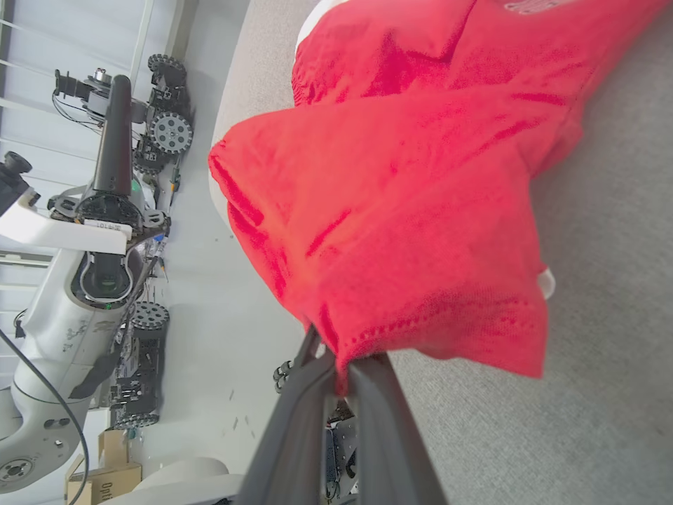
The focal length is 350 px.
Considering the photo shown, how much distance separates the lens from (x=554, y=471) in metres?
0.139

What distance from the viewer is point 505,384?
0.532 feet

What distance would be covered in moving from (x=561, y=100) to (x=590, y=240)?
0.194 ft

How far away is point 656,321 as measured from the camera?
0.119m

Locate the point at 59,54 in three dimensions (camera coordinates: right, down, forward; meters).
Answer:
(-1.376, -0.986, 1.740)

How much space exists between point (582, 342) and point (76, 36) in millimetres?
2403

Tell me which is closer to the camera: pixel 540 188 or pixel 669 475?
pixel 669 475

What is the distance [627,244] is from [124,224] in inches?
12.85

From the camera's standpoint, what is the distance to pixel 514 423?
15.6 cm

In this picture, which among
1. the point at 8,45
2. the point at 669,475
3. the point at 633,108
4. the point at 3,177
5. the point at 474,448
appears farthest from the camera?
the point at 8,45

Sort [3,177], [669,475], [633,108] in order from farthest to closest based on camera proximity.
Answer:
[3,177], [633,108], [669,475]

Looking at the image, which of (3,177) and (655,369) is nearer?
(655,369)

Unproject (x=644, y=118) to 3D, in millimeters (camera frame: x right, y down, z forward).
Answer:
(121, -53, 135)

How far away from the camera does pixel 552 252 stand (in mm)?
152

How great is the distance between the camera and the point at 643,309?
12.3 cm

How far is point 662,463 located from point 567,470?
35 millimetres

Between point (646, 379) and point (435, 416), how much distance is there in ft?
0.343

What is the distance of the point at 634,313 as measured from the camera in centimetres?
12.5

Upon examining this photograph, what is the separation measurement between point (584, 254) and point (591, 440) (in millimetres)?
76

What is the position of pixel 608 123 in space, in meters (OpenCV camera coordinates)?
(0.114, -0.054, 0.145)

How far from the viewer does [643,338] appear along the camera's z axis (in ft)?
0.399

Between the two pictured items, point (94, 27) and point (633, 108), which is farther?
point (94, 27)

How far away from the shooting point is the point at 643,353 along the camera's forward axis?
0.396ft
